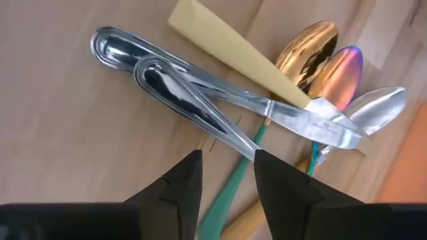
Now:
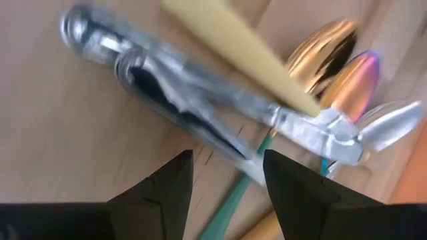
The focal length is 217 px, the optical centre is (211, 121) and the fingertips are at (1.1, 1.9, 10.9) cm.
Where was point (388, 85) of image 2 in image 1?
[378, 73]
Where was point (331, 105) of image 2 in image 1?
[318, 97]
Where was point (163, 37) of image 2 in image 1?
[170, 46]
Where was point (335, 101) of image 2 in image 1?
[321, 92]
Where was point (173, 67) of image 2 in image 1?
[179, 70]
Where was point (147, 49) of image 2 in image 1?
[158, 57]
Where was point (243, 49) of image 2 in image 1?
[237, 52]
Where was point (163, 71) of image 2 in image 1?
[172, 73]
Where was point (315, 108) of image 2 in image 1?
[303, 99]
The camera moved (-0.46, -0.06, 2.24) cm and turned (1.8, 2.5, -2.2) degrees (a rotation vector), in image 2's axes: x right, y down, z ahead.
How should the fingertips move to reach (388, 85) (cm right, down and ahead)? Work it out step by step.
In image 1: (378, 73)
Lens distortion: small
Corrected for the turn = (378, 73) rotated by (-1.8, -2.5, 2.2) degrees = (364, 88)
Shift in x = 364 - 388 = -24 px
Pixels from centre = 364 - 211 = 153 px
Depth = (focal length * move right - pixels from centre * move ahead) / shift = (217 * (-0.46) - 153 * 2.24) / (-24) = (-99.82 - 342.72) / (-24) = -442.54 / (-24) = 18.4 cm
Right of the camera: about 15.3 cm
Down from the camera: about -3.1 cm
Offset = (right, down, depth) - fingertips = (15.3, -3.1, 18.4) - (1.1, 1.9, 10.9) = (14.2, -5.0, 7.5) cm
Between the fingers? no
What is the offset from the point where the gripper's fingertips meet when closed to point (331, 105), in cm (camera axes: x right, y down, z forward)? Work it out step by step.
In image 1: (318, 97)
Lens distortion: small
Corrected for the turn = (318, 97) rotated by (-1.8, -2.5, 2.2) degrees = (307, 108)
Shift in x = 307 - 331 = -24 px
Pixels from centre = 307 - 211 = 96 px
Depth = (focal length * move right - pixels from centre * move ahead) / shift = (217 * (-0.46) - 96 * 2.24) / (-24) = (-99.82 - 215.04) / (-24) = -314.86 / (-24) = 13.1 cm
Right of the camera = (x - centre x) * depth / focal length = (331 - 211) * 13.1 / 217 = 7.2 cm
Down from the camera = (y - centre y) * depth / focal length = (105 - 121) * 13.1 / 217 = -1.0 cm
Offset = (right, down, depth) - fingertips = (7.2, -1.0, 13.1) - (1.1, 1.9, 10.9) = (6.1, -2.9, 2.2) cm
Between the fingers? no
